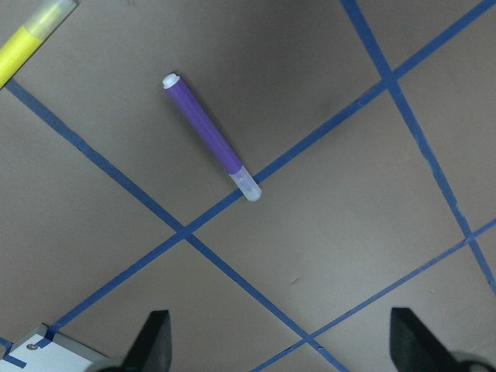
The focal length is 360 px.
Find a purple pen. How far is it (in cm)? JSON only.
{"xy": [183, 97], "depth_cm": 28.3}
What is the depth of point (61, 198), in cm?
31.9
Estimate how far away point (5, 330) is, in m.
0.384
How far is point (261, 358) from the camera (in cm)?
48.3
